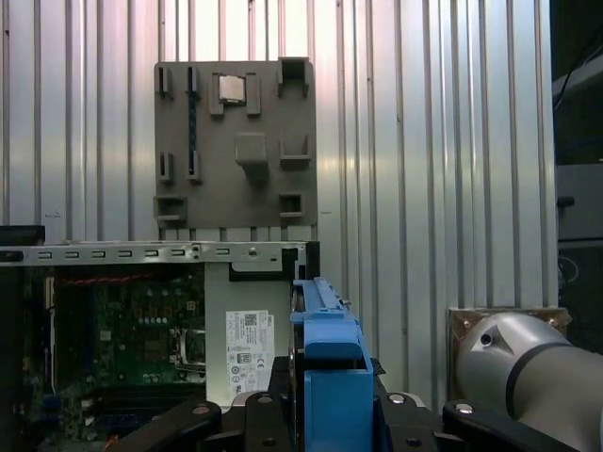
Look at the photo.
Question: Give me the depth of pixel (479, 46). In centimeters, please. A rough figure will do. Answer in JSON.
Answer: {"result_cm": 51}

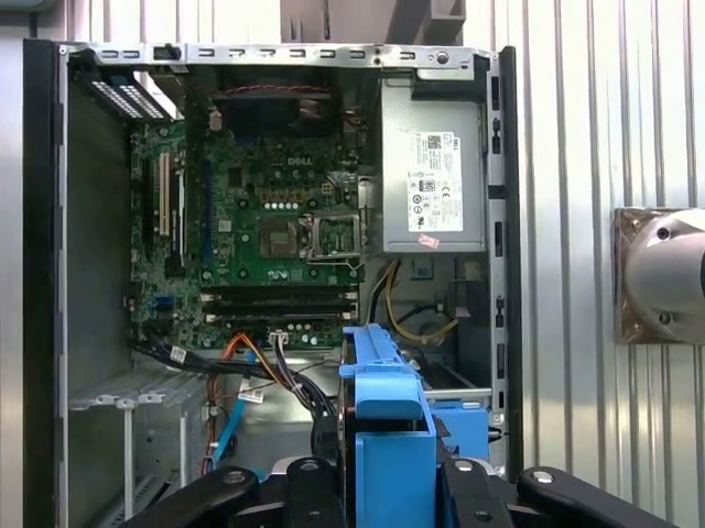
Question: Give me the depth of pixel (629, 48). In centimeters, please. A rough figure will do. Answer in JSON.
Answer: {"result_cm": 51}

